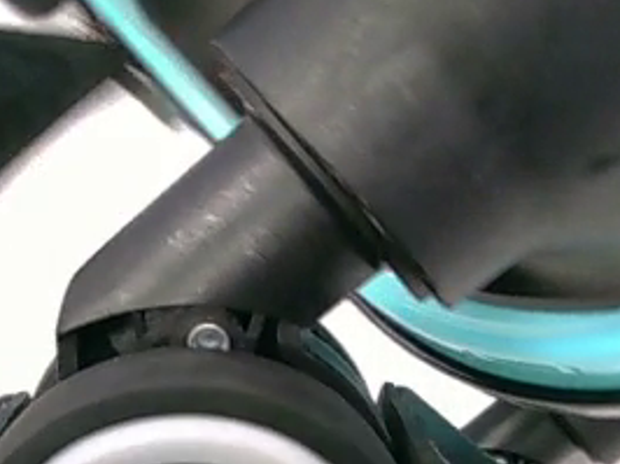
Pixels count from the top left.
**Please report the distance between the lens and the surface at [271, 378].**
Approx. 0.098 metres

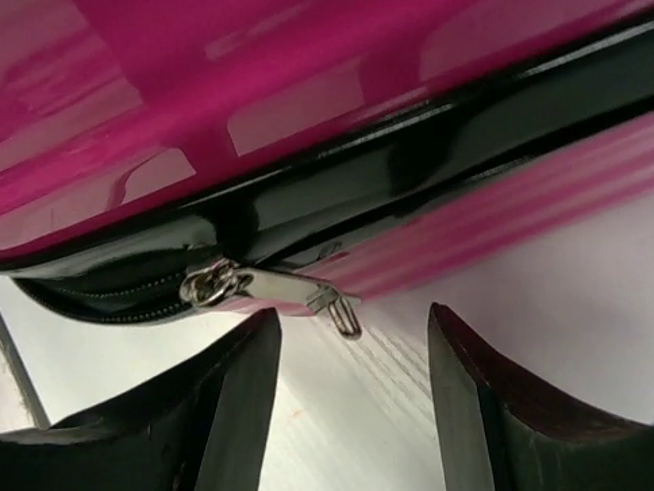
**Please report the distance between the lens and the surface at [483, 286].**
Approx. 0.198 metres

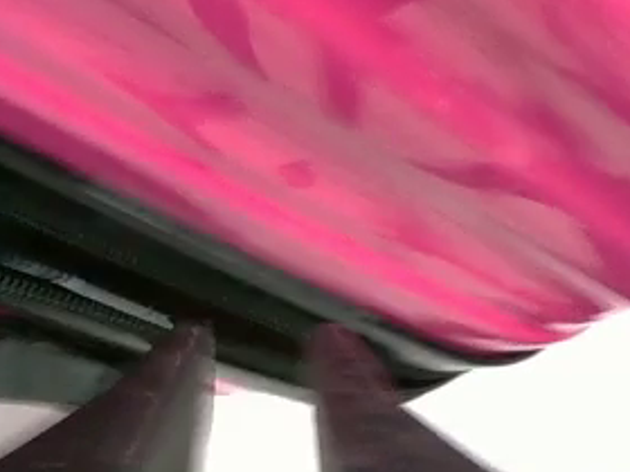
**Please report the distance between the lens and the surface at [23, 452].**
Approx. 0.088 metres

